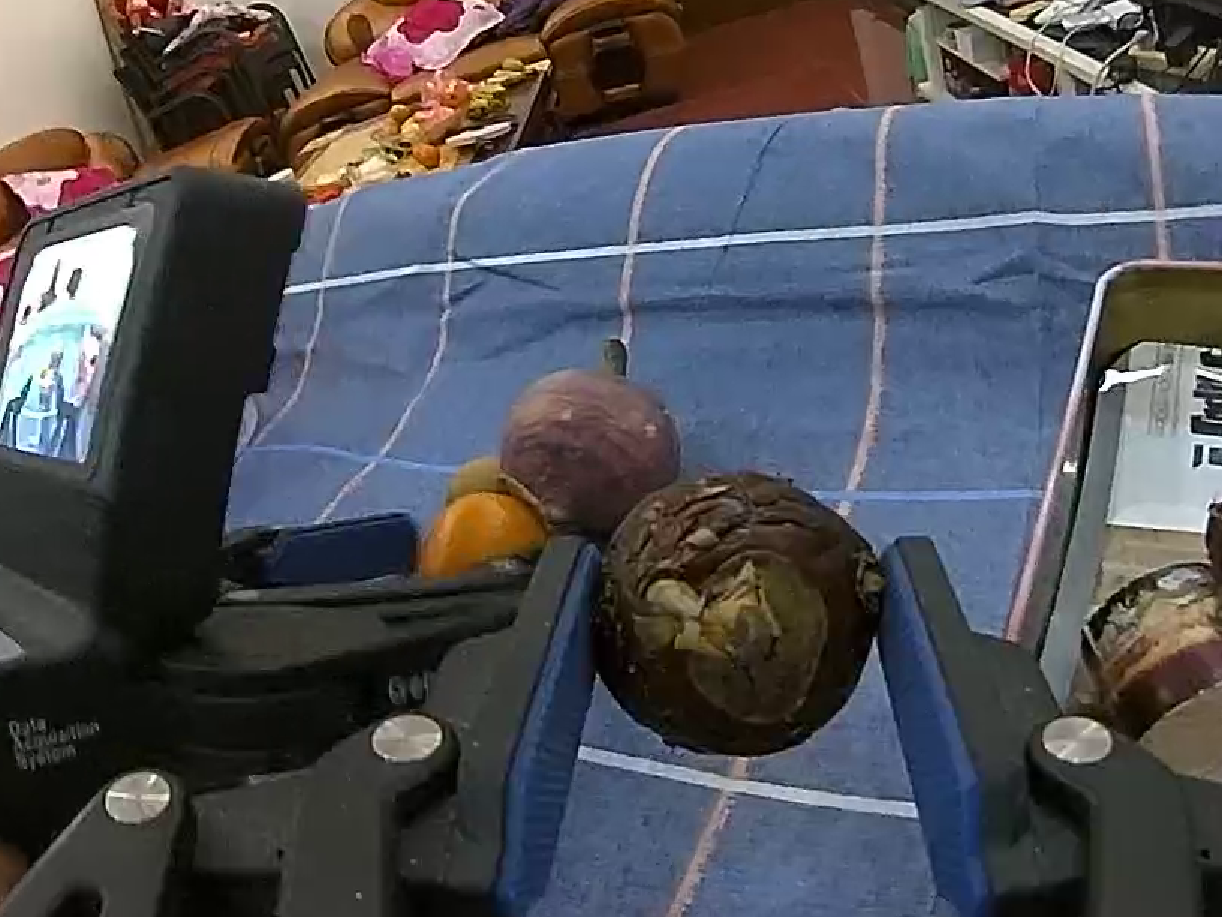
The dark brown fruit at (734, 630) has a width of 3 centimeters.
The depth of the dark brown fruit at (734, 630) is 10 centimeters.
